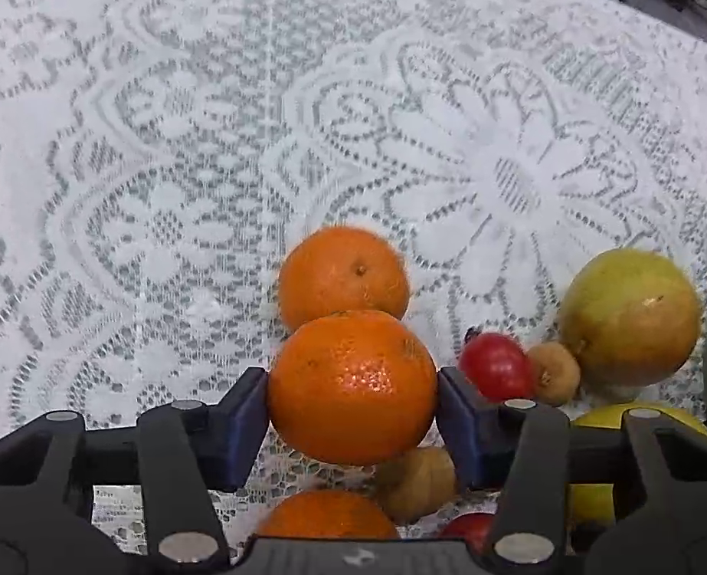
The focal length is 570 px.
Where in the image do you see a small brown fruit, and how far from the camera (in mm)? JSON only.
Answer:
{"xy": [419, 483], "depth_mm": 182}

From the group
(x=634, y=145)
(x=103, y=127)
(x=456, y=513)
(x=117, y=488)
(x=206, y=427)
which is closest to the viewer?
(x=206, y=427)

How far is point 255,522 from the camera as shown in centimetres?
18.1

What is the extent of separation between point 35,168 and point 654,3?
201.2 centimetres

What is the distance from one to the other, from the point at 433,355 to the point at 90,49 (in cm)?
22.8

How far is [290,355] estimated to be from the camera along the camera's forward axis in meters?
0.141

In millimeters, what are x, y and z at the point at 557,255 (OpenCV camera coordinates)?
(104, -15, 278)

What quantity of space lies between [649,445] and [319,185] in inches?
7.77

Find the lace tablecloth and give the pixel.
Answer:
[50, 117]

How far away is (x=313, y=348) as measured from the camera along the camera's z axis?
139 mm

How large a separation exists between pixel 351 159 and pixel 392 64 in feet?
0.284

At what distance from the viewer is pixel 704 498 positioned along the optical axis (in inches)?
2.51

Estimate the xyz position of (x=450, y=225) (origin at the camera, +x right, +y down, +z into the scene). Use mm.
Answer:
(46, -29, 267)

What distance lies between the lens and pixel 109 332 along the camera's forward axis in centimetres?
19.6

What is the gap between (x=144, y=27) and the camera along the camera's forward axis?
27.4cm

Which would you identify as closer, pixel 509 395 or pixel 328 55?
pixel 509 395

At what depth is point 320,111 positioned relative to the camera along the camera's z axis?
10.99 inches

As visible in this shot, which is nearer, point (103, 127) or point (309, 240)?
point (309, 240)

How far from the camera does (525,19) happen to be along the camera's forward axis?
39.3cm
